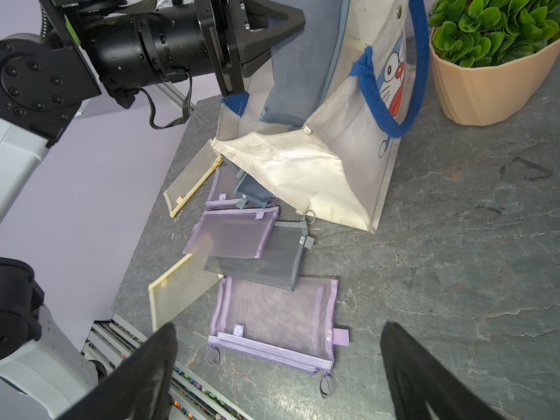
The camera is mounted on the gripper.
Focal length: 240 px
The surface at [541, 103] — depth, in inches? 12.9 in
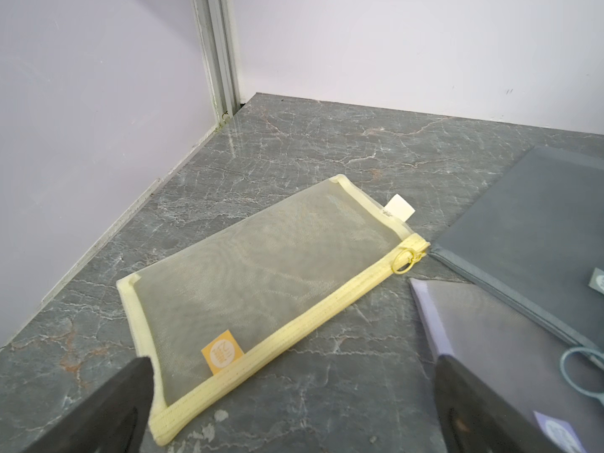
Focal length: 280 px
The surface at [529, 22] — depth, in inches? 13.3 in
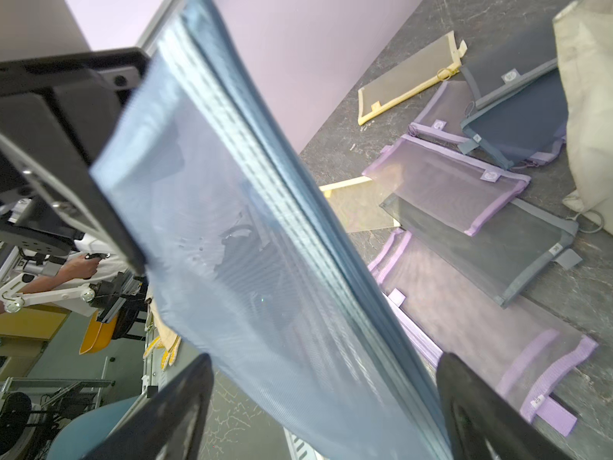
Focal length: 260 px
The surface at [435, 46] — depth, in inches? 20.0 in
